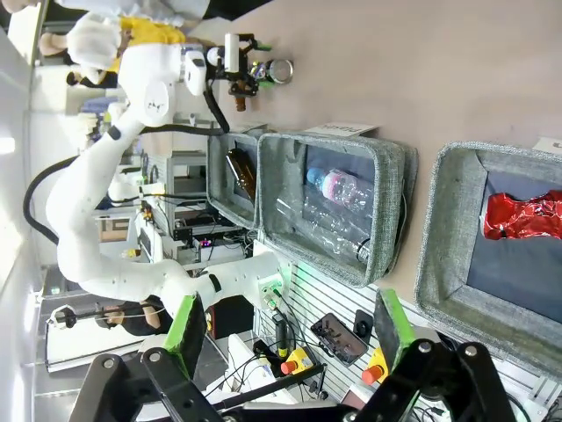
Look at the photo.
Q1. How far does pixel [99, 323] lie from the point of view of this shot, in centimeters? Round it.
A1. It's about 242 centimeters away.

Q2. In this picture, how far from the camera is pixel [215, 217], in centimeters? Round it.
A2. Its depth is about 266 centimeters.

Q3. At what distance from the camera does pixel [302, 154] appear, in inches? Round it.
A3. That's 26 inches.

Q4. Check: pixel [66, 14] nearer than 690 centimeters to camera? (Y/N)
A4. Y

